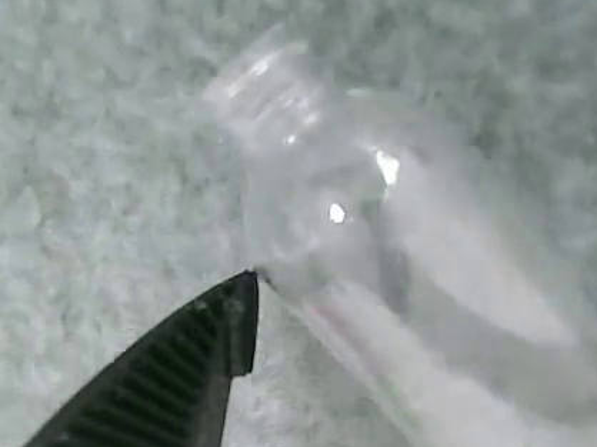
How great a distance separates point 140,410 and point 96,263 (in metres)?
0.076

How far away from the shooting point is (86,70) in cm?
14.9

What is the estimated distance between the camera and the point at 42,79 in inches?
5.96

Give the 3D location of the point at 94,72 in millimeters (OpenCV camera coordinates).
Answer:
(-47, -35, 149)

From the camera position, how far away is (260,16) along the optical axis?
0.140 meters

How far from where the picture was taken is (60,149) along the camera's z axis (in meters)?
0.157

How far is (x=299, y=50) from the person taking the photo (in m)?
0.141

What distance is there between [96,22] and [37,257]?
0.063 meters

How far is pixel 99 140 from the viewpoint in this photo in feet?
0.509

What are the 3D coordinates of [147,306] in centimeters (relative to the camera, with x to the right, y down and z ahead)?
(-3.9, 2.2, 17.1)

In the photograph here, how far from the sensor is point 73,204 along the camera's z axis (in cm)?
16.2

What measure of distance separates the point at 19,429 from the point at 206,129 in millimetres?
107

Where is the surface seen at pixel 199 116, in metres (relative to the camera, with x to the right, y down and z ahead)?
(-0.023, -0.025, 0.150)

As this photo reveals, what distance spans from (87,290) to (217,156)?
5.1 centimetres

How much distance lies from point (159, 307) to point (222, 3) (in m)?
0.079

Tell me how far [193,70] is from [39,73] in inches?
1.43

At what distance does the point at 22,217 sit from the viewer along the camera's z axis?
16.5 centimetres

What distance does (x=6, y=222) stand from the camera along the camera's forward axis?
6.53 inches
